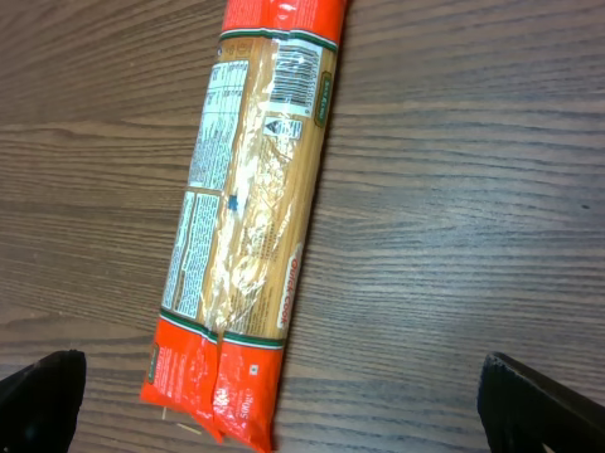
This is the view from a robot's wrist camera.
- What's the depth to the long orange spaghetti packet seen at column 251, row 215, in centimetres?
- 23.7 centimetres.
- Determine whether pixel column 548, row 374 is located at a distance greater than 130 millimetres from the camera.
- Yes.
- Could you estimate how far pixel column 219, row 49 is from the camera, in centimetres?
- 26.3 centimetres.
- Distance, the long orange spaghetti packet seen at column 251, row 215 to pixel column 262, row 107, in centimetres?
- 6.5 centimetres.
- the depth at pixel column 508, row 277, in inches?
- 8.7 inches.
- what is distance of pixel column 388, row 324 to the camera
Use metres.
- 0.236 metres.
